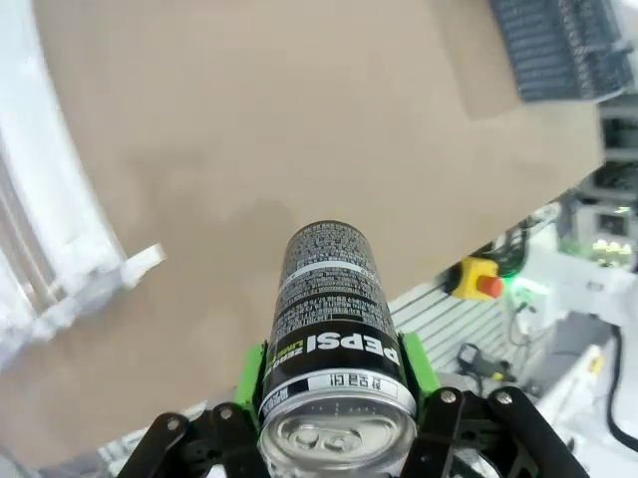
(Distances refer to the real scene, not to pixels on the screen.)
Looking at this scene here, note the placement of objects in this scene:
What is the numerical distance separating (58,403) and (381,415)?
1.215 ft

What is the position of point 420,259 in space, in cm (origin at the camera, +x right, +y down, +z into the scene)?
(11.9, 0.2, 44.5)

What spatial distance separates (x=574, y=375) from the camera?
0.823m

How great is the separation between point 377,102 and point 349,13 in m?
0.112

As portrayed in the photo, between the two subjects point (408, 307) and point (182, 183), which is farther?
point (408, 307)

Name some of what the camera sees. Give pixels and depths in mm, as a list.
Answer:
- dispenser (49, 249): 262 mm
- Pepsi can (331, 340): 116 mm

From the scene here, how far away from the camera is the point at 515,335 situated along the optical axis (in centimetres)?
77.6

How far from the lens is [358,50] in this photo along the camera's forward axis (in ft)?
1.179

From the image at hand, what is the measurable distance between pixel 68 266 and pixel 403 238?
365 millimetres

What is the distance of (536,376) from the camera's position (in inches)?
35.49

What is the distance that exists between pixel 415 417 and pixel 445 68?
1.473ft

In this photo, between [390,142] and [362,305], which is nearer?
[362,305]

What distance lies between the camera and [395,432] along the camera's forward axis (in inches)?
4.08

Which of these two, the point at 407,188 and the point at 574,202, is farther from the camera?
the point at 574,202

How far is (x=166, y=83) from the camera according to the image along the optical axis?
286mm

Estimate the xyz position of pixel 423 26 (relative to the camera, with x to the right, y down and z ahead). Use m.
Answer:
(0.125, -0.299, 0.388)

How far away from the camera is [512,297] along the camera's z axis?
0.734 m

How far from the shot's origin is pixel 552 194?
0.561m
